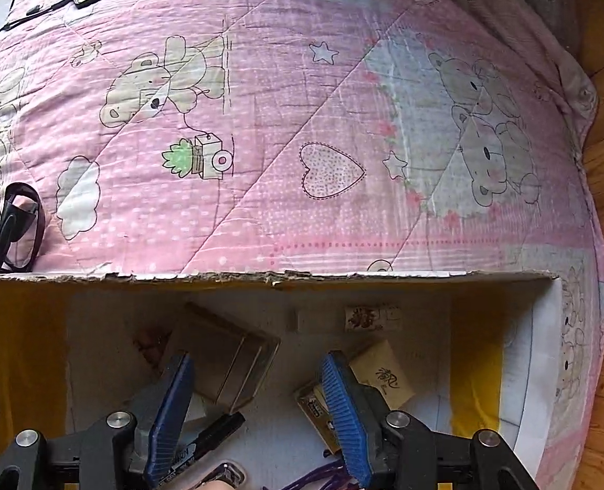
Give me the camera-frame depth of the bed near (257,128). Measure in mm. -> The bed near (257,128) sits about 242 millimeters away.
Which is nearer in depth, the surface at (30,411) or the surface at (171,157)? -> That's the surface at (30,411).
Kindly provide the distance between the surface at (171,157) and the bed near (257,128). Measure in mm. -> Best guess: 71 millimeters.
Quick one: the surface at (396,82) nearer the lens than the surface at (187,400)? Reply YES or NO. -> NO.
